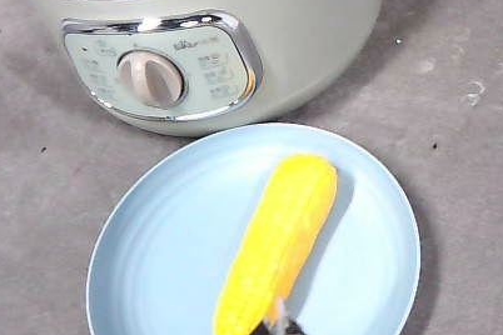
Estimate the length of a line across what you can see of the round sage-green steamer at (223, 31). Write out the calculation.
Real size ≈ 21.0 cm
Endpoints: (49, 31), (370, 31)
Size in pixels = 370 − 49 = 321 px
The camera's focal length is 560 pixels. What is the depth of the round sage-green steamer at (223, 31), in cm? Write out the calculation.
Distance = focal length × real size / size in pixels = 560 × 21.0 / 321 = 36.6 cm
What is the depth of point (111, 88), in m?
0.355
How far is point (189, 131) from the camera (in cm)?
38.8
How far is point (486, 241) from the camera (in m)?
0.330
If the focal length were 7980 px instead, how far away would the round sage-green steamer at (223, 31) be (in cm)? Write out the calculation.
Distance = focal length × real size / size in pixels = 7980 × 21.0 / 321 = 522.1 cm
